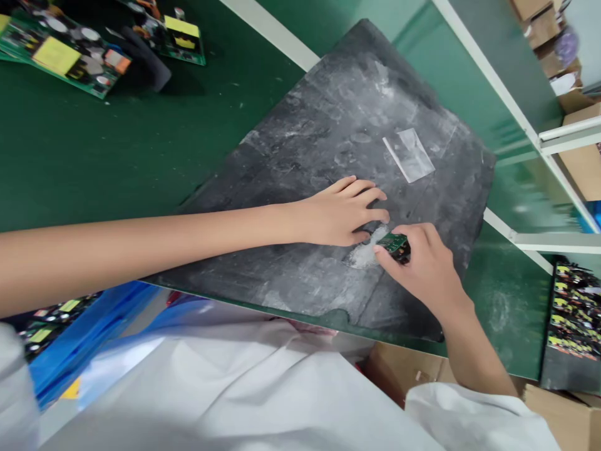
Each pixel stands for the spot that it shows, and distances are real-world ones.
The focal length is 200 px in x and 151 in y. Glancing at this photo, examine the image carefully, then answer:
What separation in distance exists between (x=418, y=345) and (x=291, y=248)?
29.5cm

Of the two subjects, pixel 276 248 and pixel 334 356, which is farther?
pixel 334 356

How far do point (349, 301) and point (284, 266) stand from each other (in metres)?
0.107

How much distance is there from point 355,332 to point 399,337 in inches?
3.23

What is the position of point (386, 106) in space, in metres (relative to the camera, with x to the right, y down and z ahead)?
(0.132, -0.245, 0.292)

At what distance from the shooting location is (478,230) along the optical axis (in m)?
0.347

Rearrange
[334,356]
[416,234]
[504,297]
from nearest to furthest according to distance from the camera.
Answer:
[416,234], [334,356], [504,297]

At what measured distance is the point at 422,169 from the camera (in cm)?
30.0

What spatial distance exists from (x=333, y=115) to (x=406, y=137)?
0.126m

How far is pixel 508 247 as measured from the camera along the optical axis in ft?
1.290

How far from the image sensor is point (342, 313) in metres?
0.253

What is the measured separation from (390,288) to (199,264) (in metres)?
0.237

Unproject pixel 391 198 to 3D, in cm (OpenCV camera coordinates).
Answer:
(13.5, -5.4, 28.5)

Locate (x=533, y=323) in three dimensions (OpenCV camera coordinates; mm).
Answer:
(599, 342, 420)

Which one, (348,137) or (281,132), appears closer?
(281,132)

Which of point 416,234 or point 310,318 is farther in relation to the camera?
point 310,318

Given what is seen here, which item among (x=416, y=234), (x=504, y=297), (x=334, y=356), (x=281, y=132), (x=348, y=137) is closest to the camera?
(x=416, y=234)

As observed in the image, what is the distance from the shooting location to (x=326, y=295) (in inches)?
9.63

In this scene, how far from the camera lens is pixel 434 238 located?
0.204 m

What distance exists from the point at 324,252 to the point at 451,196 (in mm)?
284

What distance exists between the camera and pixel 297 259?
0.776ft

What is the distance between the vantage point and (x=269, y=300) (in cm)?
22.6

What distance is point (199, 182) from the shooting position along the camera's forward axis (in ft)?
0.707
